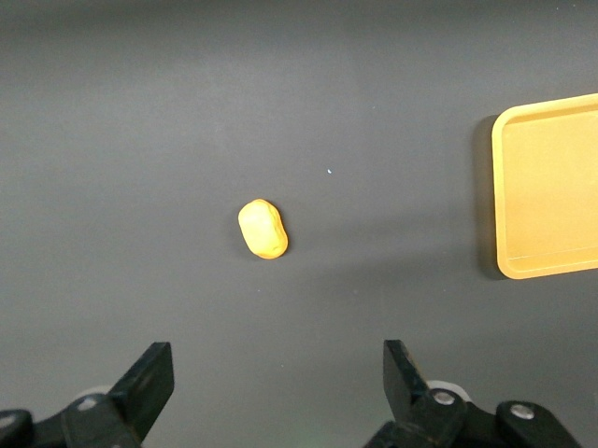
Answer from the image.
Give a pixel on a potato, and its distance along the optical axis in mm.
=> (263, 230), 526 mm
